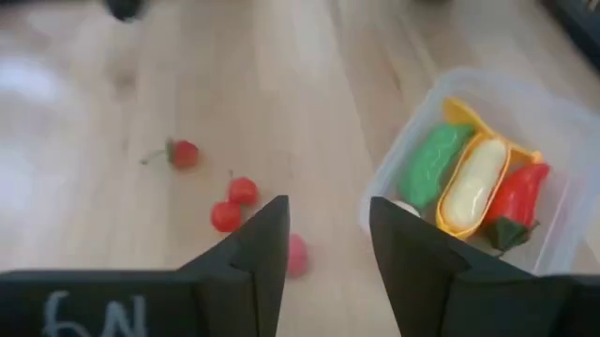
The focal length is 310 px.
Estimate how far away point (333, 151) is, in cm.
29.0
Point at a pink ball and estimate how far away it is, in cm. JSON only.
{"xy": [298, 253], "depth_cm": 22.7}
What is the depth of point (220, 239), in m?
0.26
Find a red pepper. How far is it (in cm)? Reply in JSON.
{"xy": [509, 224], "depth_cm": 21.7}
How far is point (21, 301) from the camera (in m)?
0.03
